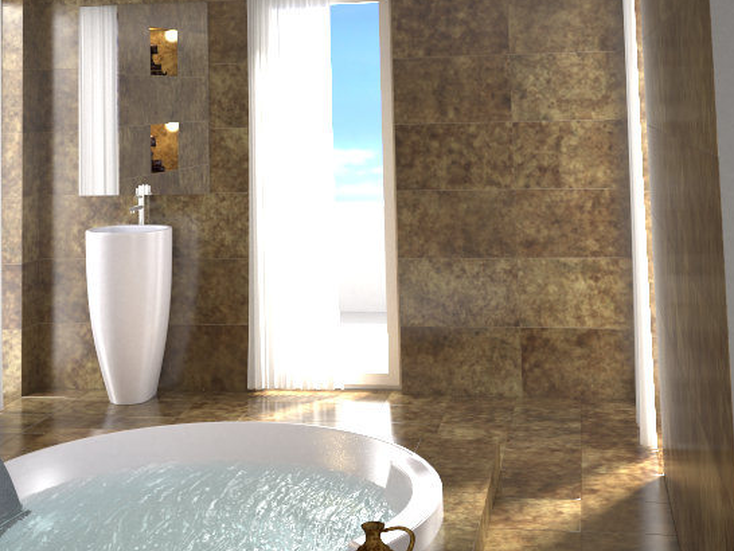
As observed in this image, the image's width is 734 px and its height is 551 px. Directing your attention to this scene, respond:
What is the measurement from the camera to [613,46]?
237 inches

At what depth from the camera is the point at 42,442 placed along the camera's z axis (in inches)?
211

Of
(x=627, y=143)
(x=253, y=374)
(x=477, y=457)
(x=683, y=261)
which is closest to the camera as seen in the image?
(x=683, y=261)

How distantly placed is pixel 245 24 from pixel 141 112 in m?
0.77

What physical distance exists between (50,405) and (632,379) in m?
3.05

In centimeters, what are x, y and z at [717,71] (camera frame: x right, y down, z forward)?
(71, -40, 233)

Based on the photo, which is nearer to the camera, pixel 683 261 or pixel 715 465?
pixel 715 465

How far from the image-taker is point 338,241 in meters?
9.10

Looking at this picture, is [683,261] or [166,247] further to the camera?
[166,247]

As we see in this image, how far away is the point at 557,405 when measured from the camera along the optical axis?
245 inches

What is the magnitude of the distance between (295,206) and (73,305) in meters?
1.41

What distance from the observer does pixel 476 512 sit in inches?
172

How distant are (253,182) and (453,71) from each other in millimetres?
1258

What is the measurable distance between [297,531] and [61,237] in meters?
3.00

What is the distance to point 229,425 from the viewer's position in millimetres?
5252

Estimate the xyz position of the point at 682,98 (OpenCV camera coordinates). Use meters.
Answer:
(0.84, -0.46, 3.09)

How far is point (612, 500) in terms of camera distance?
4.83m

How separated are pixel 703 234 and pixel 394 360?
393cm

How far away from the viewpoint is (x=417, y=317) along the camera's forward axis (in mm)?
6436

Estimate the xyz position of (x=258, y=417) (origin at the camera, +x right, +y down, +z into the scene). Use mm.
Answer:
(-540, 678, 6150)

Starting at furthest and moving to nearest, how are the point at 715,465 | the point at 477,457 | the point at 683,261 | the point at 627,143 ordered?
the point at 627,143
the point at 477,457
the point at 683,261
the point at 715,465

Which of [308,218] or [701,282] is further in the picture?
[308,218]

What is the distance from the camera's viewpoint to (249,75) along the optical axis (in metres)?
6.37
